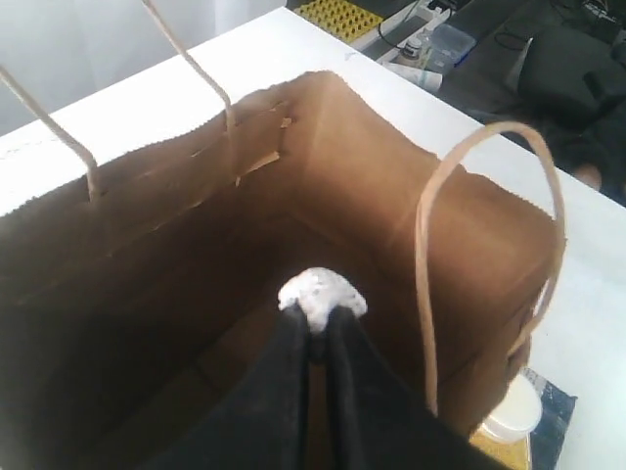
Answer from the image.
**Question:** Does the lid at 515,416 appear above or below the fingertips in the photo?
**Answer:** Below.

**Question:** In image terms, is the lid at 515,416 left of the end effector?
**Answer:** No.

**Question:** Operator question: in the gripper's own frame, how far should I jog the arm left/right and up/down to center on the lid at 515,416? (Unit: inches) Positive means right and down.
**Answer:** [4.5, 5.3]

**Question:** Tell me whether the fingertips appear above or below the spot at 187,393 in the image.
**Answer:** Above.

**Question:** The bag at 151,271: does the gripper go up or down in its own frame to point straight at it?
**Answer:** down

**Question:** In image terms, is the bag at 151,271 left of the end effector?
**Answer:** Yes.

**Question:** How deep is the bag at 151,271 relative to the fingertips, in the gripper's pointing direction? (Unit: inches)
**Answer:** 5.5

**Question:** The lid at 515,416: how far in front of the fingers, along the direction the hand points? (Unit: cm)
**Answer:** 11.9

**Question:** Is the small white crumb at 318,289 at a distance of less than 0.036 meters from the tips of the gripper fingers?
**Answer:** Yes.

